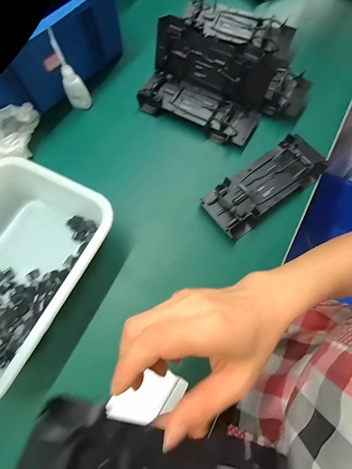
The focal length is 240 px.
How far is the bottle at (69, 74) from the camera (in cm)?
36.5
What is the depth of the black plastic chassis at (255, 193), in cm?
34.5
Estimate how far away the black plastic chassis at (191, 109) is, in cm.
39.1
